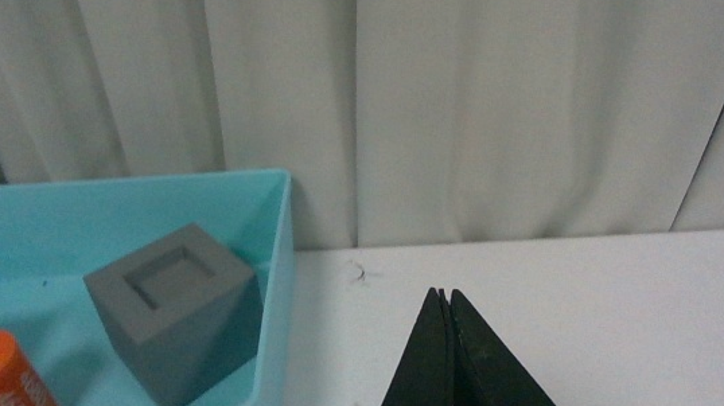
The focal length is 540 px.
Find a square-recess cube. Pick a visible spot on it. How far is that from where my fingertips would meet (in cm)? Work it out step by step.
Where the fingertips would meet: at (422, 300), depth: about 10.0 cm
Square-recess cube: at (178, 301), depth: about 36.3 cm
Ahead = object depth - fingertip depth = 36.3 - 10.0 = 26.3 cm
Right of the fingertips: about -14.6 cm
Down from the fingertips: about 6.1 cm
Total distance = sqrt(ahead^2 + right^2 + down^2) = sqrt(26.3^2 + (-14.6)^2 + 6.1^2) = 30.7 cm
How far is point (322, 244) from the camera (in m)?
0.533
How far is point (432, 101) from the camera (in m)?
0.430
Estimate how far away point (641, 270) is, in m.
0.503
